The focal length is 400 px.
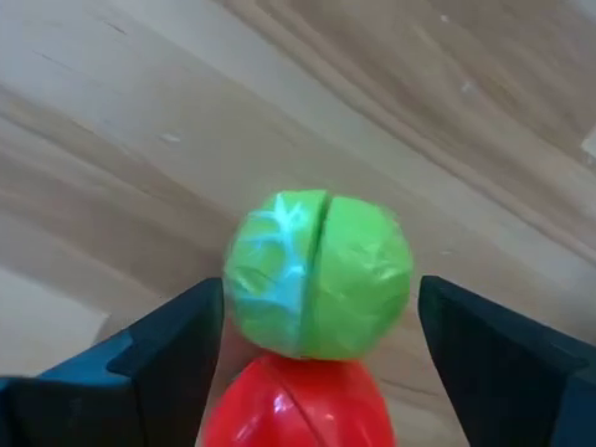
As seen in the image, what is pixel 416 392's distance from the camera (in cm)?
16.5

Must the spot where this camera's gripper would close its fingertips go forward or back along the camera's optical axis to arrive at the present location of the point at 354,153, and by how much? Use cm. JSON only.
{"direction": "forward", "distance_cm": 2.5}

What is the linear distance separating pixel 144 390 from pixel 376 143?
103 mm

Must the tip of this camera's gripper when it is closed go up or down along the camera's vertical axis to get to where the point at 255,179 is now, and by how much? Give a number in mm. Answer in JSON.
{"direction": "up", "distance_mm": 33}

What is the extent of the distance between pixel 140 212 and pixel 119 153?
0.78 inches

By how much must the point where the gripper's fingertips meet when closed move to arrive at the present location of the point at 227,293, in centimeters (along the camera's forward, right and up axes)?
(-0.7, -2.6, 0.1)

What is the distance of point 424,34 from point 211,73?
6.7cm

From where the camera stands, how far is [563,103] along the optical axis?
0.140 m

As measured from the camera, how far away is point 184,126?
12.4 centimetres

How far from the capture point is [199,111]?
0.124 meters

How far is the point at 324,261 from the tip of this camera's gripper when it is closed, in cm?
2.0

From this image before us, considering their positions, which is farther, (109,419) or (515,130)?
(515,130)

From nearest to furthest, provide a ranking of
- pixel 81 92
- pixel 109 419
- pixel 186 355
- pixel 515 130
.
pixel 109 419, pixel 186 355, pixel 81 92, pixel 515 130

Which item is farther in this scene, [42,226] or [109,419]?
[42,226]

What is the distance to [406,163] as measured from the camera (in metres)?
0.138

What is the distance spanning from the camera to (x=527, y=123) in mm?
140

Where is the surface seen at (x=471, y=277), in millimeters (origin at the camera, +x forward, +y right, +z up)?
(154, 66, -21)

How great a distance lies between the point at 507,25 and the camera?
13.0 centimetres

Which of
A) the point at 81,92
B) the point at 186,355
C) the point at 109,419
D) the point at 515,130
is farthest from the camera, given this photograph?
the point at 515,130

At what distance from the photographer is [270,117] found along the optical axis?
12.7 cm

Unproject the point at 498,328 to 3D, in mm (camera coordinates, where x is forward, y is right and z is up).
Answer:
(74, 37, -19)

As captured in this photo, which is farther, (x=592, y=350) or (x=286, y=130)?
(x=286, y=130)

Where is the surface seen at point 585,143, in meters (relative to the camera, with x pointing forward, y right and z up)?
(0.145, 0.103, 0.029)

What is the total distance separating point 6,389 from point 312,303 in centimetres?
6.4

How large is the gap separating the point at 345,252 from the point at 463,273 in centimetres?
7.9

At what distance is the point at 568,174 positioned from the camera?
0.148 meters

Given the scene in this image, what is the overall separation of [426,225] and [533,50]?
0.219 feet
